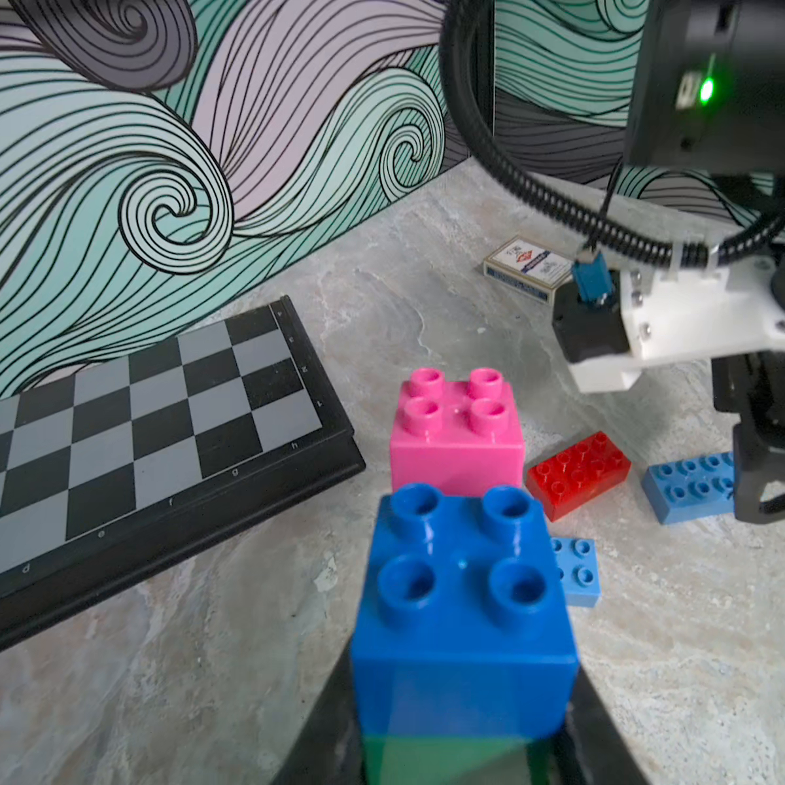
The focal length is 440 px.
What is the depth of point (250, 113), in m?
0.466
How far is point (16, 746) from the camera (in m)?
0.233
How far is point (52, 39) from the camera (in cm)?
33.9
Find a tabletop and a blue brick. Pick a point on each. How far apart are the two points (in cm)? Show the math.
Tabletop: at (784, 647), depth ≈ 23.9 cm
Blue brick: at (465, 585), depth ≈ 7.0 cm
Gap in the image plane ≈ 20.4 cm
Depth gap = 23.9 − 7.0 = 16.9 cm
Straight-line distance = √(gap in the image plane² + depth gap²) = √(20.4² + 16.9²) = 26.5 cm
